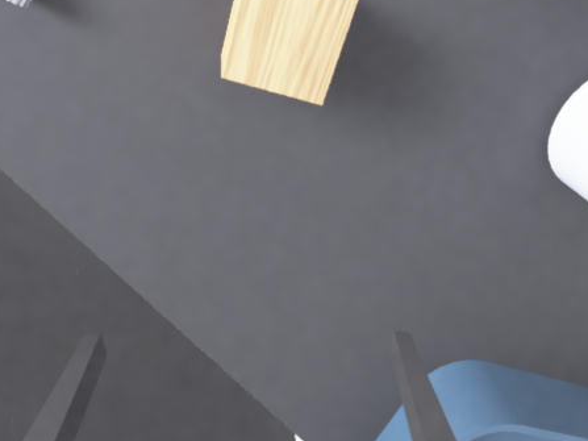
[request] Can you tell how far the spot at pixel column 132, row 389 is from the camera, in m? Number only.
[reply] 0.804
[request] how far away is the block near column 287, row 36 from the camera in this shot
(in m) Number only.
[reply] 0.201
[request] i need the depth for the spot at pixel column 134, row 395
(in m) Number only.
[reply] 0.800
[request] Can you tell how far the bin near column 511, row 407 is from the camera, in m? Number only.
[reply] 0.341
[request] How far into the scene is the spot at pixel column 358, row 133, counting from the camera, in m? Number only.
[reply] 0.273
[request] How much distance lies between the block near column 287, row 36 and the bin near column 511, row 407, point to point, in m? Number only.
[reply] 0.287
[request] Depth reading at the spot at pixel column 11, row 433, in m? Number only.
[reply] 0.574
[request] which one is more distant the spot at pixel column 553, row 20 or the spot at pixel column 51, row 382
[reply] spot at pixel column 51, row 382
